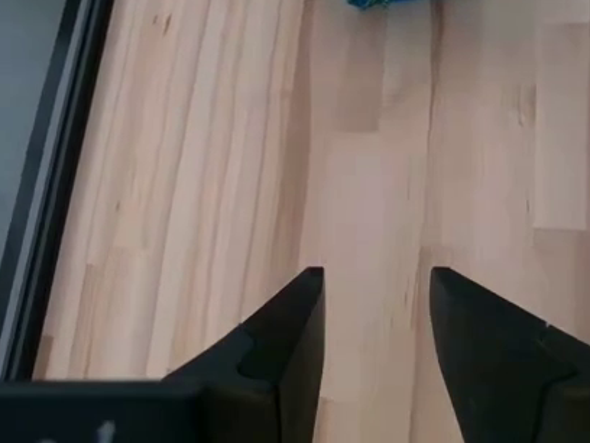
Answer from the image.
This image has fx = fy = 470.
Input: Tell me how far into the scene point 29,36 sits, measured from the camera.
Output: 1.858 m
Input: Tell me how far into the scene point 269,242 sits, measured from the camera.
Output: 0.447 m
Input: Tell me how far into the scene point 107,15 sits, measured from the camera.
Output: 0.573 m
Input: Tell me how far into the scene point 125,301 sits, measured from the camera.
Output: 0.485 m
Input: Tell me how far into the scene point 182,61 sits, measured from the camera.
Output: 0.525 m
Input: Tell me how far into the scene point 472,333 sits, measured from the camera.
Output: 0.080 m
